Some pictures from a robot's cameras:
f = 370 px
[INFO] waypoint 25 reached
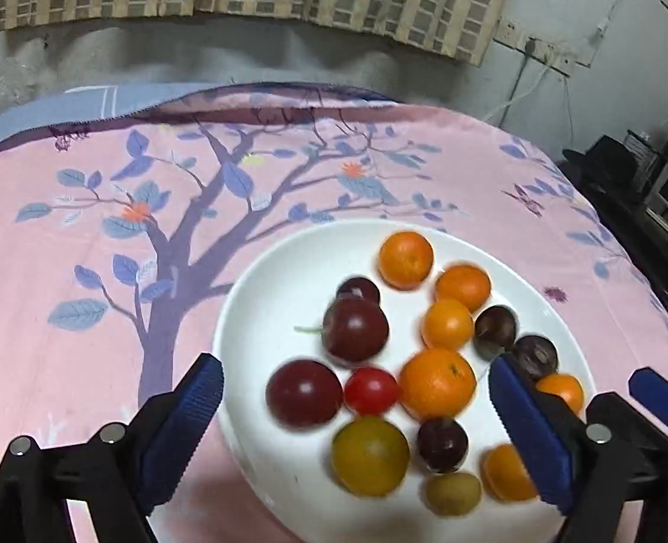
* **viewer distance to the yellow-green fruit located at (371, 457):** 0.147 metres.
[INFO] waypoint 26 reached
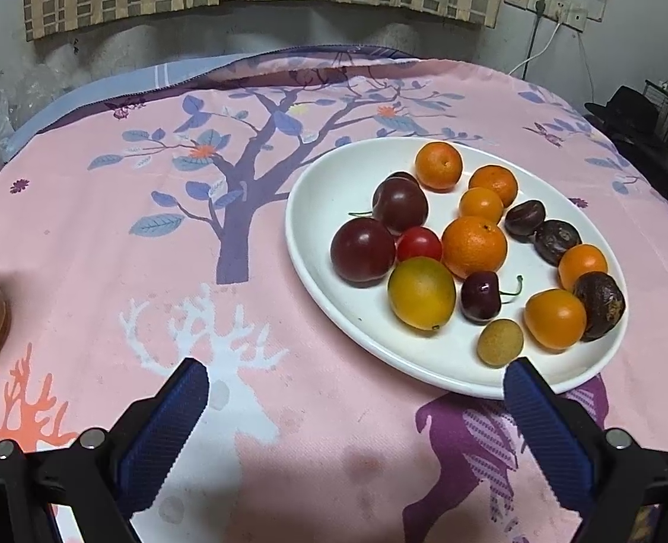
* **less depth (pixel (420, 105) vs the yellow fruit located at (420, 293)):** The yellow fruit located at (420, 293).
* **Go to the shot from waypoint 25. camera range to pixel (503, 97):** 0.992 metres.
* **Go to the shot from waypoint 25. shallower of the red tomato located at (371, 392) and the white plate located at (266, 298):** The red tomato.
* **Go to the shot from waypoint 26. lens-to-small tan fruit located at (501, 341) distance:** 0.182 metres.
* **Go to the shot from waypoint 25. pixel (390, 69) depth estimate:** 0.924 metres.
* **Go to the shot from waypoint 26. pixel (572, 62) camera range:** 0.931 metres.
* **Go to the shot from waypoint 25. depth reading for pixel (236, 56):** 0.855 metres.
